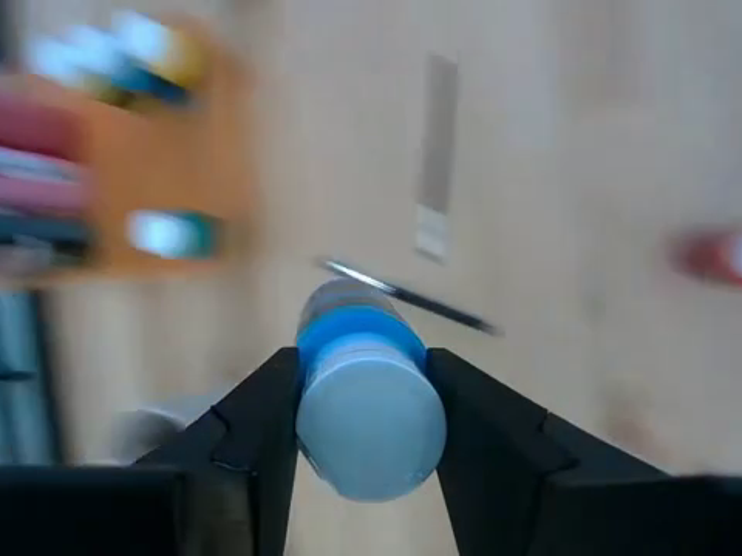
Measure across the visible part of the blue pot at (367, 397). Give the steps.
Physical span ≈ 2.4 cm
Edge pixels: (302, 389), (435, 389)
Apparent span = 435 - 302 = 133 px
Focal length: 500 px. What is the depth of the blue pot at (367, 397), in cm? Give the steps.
Depth = focal length × physical span / apparent span = 500 × 2.4 / 133 = 9.0 cm
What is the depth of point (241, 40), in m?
0.41
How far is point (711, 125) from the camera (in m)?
0.30
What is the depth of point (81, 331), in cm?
48.7
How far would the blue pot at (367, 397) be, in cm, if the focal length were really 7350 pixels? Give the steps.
Depth = focal length × physical span / apparent span = 7350 × 2.4 / 133 = 132.6 cm
